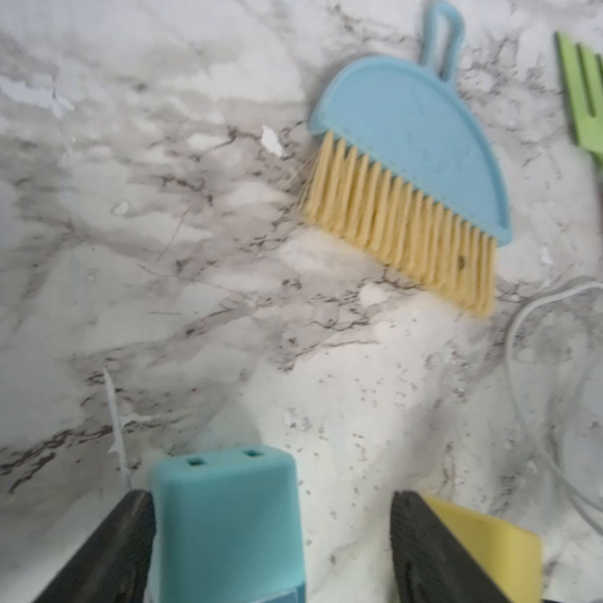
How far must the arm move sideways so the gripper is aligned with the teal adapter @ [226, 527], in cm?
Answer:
Left: 1.1 cm
